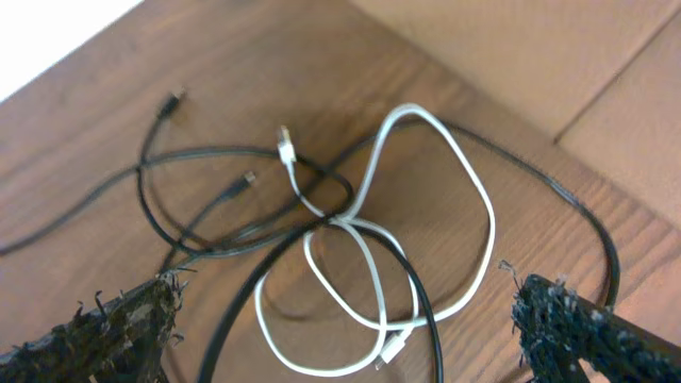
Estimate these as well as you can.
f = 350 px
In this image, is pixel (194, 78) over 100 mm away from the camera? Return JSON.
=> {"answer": true}
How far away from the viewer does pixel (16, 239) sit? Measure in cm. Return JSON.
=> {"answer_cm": 29.4}
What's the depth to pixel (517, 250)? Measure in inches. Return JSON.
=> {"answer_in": 9.2}
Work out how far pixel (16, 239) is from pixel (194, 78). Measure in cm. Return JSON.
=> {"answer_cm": 20.8}
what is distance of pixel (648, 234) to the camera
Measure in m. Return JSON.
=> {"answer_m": 0.223}
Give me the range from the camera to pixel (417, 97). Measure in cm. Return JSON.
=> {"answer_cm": 28.6}
